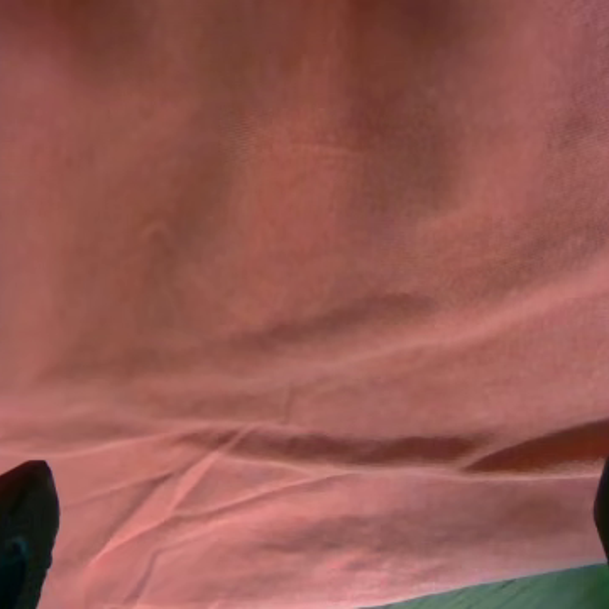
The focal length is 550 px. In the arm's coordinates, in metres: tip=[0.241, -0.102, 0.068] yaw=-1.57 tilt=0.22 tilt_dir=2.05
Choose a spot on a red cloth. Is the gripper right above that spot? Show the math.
Red cloth: pixel (317, 263)
Where the gripper would land: (377, 282)
Gap right in the image ≈ -0.018 m
Gap up in the image ≈ 0.004 m
Image right, in the arm's axes = (cos(yaw), sin(yaw)) = (cos(-1.57), sin(-1.57)) = (0.001, -1.000)
Image up, in the arm's axes = (-sin(yaw), cos(yaw)) = (1.000, 0.001)
Move = gap right · image right + gap up · image up = -0.018 · (0.001, -1.000) + 0.004 · (1.000, 0.001) = (0.004, 0.018) m
Target = tip + move = (0.241, -0.102) + (0.004, 0.018) = (0.245, -0.084) m
Distance to move = √(0.004² + 0.018²) = 0.018 m
Lined up (within 0.02 m)? 0.018 < 0.02, so yes
